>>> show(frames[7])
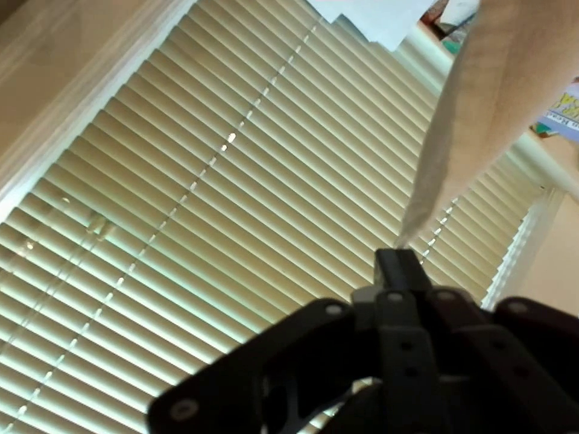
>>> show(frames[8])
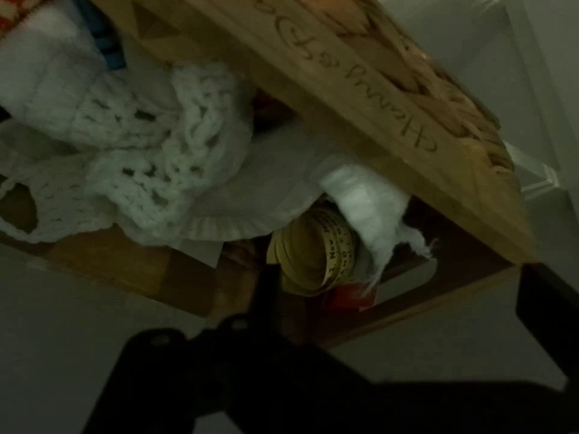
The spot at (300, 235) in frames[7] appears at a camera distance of 568 mm.
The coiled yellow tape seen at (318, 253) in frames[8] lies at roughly 314 mm from the camera.
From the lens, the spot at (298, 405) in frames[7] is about 111 mm away.
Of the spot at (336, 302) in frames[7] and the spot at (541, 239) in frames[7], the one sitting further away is the spot at (541, 239) in frames[7].
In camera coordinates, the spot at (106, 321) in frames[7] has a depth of 497 mm.
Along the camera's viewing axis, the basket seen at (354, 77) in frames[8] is 172 mm out.
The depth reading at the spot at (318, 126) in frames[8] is 158 mm.
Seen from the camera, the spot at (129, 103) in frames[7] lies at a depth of 515 mm.
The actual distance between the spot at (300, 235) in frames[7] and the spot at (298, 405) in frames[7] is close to 458 mm.
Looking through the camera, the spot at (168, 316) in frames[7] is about 516 mm away.
